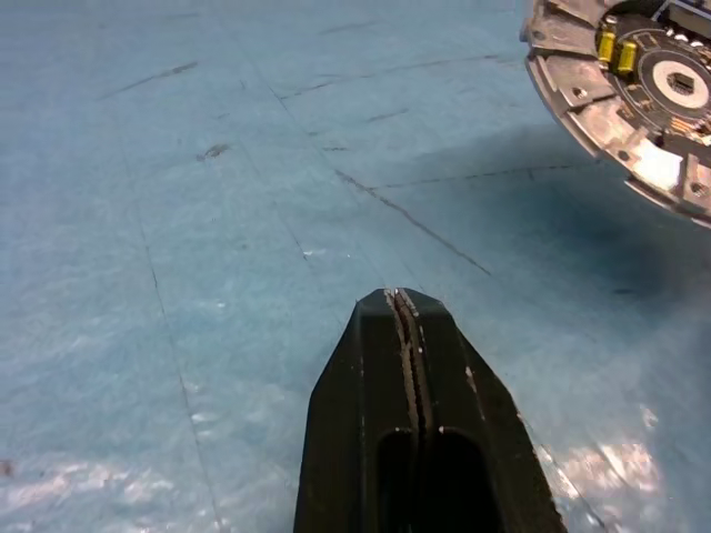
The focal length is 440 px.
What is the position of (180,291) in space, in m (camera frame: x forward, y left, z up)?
(0.112, 0.045, -0.005)

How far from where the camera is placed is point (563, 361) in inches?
4.08

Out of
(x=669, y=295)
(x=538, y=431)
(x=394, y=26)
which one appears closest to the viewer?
(x=538, y=431)

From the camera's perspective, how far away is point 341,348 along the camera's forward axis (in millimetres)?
84

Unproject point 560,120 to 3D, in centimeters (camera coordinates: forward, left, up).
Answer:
(9.5, -4.5, 3.3)

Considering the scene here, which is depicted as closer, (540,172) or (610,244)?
(610,244)

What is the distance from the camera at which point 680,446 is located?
0.302ft

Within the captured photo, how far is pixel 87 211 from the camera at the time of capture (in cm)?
13.0

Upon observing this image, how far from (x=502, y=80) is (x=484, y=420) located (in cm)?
17.9

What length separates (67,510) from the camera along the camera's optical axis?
79 millimetres

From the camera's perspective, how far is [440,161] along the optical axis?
15.4 centimetres

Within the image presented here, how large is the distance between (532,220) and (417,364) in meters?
0.084

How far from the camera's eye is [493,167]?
0.153 metres

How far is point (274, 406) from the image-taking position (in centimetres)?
9.3

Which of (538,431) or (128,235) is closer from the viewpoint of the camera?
(538,431)

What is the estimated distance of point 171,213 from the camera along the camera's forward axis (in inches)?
5.16

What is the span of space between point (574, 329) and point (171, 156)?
0.137 metres

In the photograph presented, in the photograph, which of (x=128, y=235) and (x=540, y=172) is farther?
(x=540, y=172)

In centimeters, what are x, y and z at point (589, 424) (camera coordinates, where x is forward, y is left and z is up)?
(9.4, -5.1, -3.4)

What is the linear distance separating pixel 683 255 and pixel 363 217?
9.6 cm

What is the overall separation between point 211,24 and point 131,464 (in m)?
0.219

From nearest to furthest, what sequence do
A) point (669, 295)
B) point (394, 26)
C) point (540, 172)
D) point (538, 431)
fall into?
point (538, 431)
point (669, 295)
point (540, 172)
point (394, 26)

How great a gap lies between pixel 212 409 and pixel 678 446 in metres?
0.099
